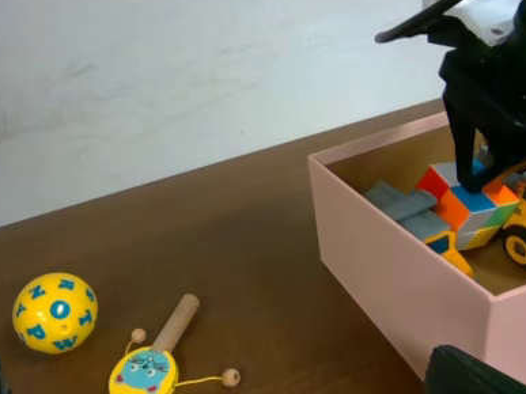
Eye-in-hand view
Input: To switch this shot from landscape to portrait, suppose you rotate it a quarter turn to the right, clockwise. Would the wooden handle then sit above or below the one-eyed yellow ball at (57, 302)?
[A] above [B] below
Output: [B]
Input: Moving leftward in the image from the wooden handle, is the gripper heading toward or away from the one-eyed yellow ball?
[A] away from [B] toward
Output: [B]
